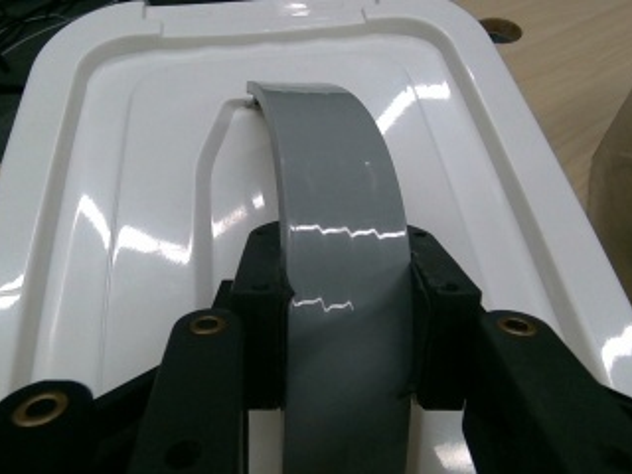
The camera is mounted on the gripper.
1. Looking at this photo, would you say pixel 536,48 is nearer to the camera than pixel 32,46?
Yes
2. Looking at this photo, would you say pixel 261,311 is nearer to the camera than pixel 16,54?
Yes
3. Looking at this photo, would you say pixel 607,97 is nearer to the camera than pixel 498,18?
Yes
4. In this picture, how far from the camera is pixel 443,366? Use inches.
About 3.1 inches
5. Pixel 261,311 from pixel 607,97, distance? Use inches.
About 17.1 inches
